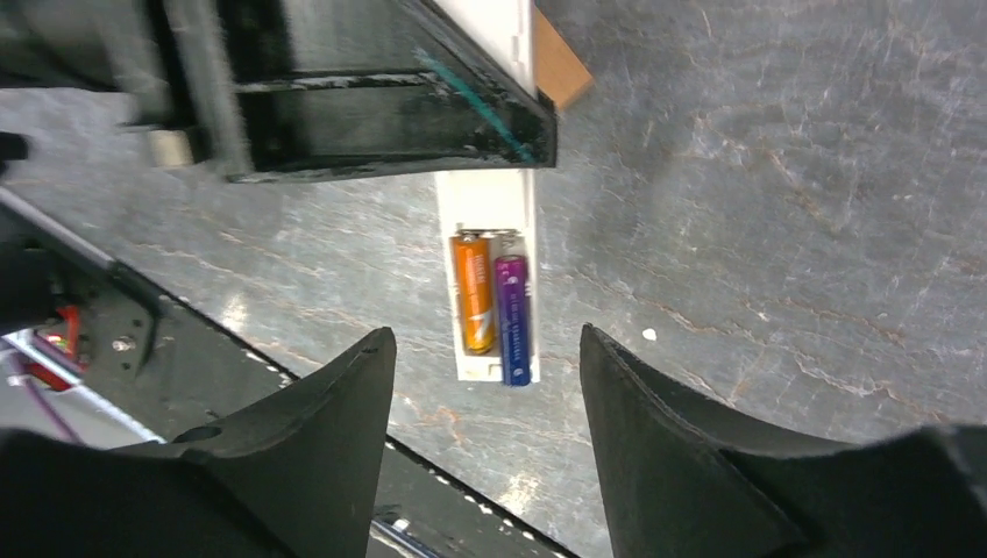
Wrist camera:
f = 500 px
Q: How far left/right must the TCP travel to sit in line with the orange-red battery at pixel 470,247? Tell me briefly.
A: 0.5 cm to the left or so.
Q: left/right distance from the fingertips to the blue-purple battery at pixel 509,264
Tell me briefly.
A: Just about 0.7 cm to the right.
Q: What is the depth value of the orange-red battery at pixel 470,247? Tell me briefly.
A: Roughly 15.6 cm.
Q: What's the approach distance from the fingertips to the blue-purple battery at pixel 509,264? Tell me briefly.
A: Something like 2.2 cm.
